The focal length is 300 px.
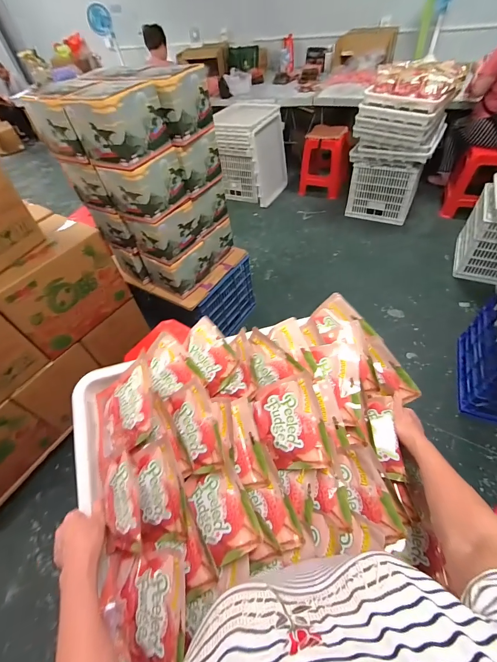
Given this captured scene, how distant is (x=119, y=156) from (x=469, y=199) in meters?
2.483

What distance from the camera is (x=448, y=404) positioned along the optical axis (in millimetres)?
1519

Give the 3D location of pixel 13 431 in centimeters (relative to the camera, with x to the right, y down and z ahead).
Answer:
(-96.8, 41.4, 124.7)

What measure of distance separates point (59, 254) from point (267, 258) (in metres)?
1.468

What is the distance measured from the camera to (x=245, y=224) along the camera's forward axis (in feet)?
8.781

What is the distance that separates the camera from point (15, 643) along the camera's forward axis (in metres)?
1.145

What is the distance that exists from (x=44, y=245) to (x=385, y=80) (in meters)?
2.352

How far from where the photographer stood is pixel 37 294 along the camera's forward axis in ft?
3.750

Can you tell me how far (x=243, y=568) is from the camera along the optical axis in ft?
1.509

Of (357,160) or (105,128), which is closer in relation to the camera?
(105,128)

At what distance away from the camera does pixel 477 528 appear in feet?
1.162

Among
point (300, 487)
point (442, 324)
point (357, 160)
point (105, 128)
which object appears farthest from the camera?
point (357, 160)

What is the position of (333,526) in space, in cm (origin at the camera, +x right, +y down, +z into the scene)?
(13.4, 30.8, 47.6)

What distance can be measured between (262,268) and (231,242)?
668 mm

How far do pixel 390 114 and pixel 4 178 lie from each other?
2.192 m

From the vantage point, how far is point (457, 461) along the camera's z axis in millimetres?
1304

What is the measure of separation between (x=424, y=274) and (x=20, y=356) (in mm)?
2145

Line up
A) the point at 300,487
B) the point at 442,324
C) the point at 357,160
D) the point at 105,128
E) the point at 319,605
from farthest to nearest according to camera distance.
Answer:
the point at 357,160, the point at 442,324, the point at 105,128, the point at 300,487, the point at 319,605

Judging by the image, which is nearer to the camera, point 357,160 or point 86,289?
point 86,289

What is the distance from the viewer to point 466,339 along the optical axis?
1554mm

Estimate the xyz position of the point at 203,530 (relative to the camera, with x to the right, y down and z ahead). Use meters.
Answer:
(-0.070, 0.308, 0.468)

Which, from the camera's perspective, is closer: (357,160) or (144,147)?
(144,147)

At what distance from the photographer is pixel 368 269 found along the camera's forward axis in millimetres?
2068
